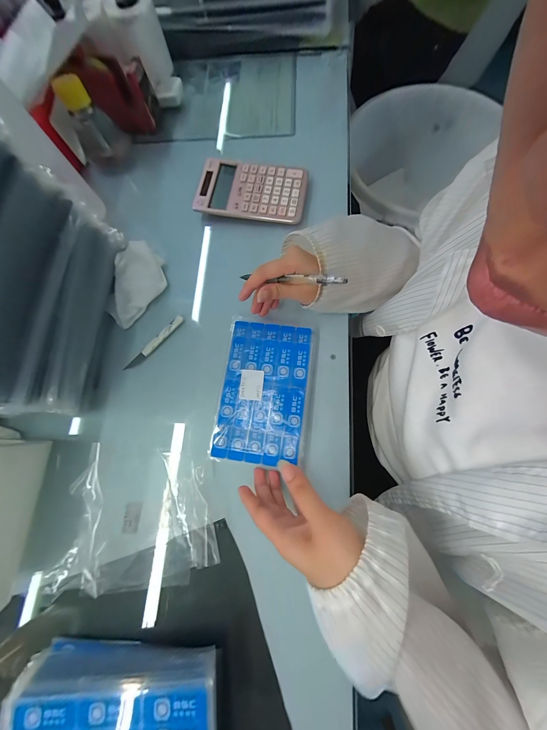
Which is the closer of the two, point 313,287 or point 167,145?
point 313,287

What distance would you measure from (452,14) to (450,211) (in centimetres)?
94.5

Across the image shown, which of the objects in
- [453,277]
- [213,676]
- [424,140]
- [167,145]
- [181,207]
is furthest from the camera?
[424,140]

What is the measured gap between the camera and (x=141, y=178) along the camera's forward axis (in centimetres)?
49.1

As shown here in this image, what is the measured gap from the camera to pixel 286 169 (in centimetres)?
39.3

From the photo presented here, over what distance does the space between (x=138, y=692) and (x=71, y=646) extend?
0.103m

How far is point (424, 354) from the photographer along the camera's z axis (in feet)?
0.848

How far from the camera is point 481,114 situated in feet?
2.581

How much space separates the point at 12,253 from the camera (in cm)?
27.5

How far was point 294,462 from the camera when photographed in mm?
292

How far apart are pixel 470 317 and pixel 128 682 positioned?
474 mm

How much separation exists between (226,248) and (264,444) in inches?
14.51

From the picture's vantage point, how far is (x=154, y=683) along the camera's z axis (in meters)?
0.228

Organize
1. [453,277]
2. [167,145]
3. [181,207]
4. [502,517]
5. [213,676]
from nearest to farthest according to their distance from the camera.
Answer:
[502,517], [453,277], [213,676], [167,145], [181,207]

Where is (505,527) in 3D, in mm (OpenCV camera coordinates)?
(155, 109, 161)

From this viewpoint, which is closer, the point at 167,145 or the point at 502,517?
the point at 502,517

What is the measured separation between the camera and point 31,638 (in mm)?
359

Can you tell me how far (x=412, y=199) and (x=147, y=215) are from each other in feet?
3.315

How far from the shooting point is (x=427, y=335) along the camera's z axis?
0.836 ft

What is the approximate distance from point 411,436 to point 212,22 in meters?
0.800

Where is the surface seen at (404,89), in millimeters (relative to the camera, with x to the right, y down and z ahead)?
(386, -811, 707)

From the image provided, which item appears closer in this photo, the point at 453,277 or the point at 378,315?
the point at 453,277

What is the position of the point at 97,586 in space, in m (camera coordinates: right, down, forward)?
(-0.163, 0.205, 0.223)
